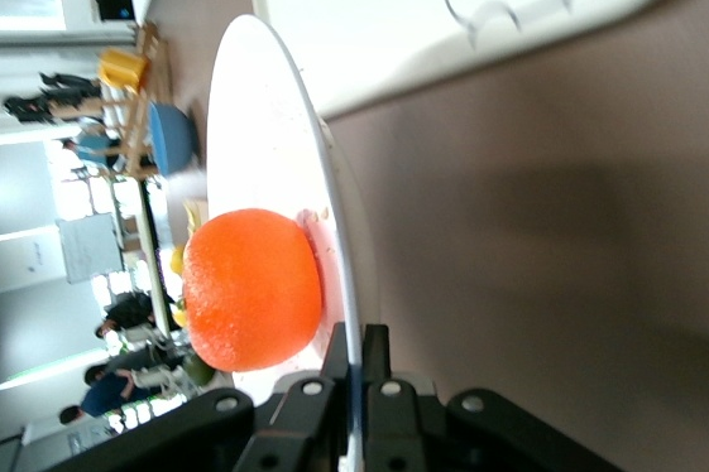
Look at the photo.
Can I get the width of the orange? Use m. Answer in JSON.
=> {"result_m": 0.058}
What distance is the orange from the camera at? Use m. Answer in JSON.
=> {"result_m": 0.202}
